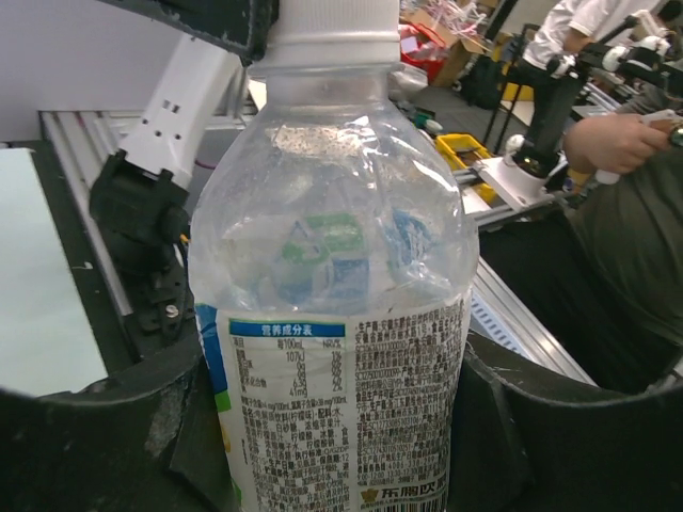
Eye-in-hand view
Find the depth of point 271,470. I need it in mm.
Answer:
92 millimeters.
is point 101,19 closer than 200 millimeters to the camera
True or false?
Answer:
False.
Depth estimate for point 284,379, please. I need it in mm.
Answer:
86 millimeters.
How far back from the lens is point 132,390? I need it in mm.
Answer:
73 millimeters.
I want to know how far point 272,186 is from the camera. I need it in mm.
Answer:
86 millimeters.
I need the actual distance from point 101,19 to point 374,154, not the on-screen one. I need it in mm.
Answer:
665 millimeters.
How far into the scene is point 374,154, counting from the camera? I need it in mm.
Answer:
88 millimeters.
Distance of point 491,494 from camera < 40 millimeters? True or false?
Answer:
False.
